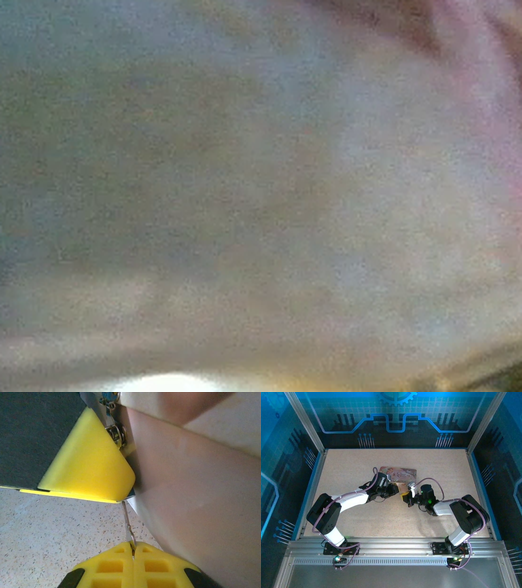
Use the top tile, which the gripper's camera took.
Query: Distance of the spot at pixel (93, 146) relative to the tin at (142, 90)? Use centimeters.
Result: Around 0.5 cm
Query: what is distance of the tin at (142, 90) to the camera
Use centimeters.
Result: Around 5.1 cm
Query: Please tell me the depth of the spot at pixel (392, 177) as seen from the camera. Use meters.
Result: Around 0.060 m
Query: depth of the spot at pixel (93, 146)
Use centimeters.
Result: Around 4.9 cm
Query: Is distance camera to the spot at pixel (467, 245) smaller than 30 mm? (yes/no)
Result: No
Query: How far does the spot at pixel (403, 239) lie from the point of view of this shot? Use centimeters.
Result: Around 6.0 cm
